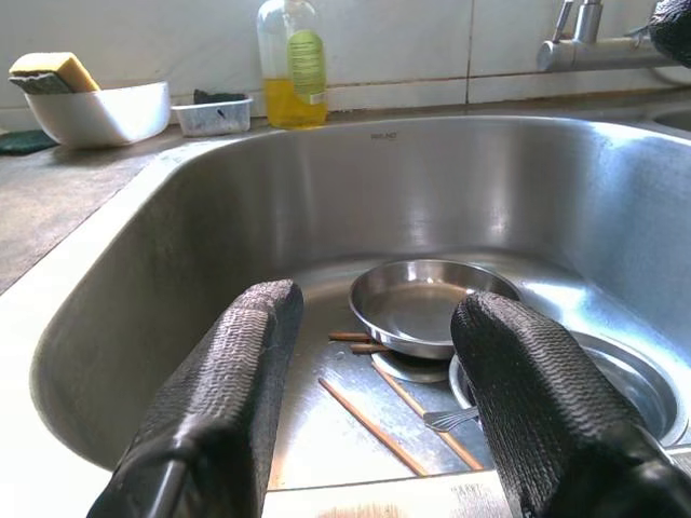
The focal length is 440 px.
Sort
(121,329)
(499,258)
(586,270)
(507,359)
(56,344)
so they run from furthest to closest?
1. (499,258)
2. (586,270)
3. (121,329)
4. (56,344)
5. (507,359)

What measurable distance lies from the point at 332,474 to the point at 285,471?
3.5 cm

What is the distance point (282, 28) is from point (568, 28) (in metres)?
0.28

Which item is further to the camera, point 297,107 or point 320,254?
point 320,254

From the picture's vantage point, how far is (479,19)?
51.4 cm

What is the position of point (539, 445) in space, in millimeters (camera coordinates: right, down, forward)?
(29, 28, 65)

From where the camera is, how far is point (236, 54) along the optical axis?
50.5cm

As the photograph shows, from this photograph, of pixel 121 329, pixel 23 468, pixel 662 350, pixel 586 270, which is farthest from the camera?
pixel 586 270

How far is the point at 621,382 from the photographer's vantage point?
1.273 ft

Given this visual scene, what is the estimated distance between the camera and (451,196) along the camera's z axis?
0.53m

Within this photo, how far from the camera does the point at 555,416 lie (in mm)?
61

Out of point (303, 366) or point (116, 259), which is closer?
point (116, 259)

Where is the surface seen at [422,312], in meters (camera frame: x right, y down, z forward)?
(0.084, 0.061, 0.492)

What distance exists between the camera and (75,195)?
12.29 inches

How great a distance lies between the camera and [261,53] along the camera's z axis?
0.46 metres

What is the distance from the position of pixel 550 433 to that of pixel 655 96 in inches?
24.66

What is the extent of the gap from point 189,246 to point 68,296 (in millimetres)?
176

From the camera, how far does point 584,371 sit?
2.53 inches

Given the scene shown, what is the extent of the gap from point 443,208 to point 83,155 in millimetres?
390

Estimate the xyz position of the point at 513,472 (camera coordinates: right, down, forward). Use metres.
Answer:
(0.029, 0.037, 0.075)

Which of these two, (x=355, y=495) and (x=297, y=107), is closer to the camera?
(x=355, y=495)

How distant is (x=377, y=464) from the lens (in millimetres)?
336

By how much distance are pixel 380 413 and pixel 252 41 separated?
1.387 ft
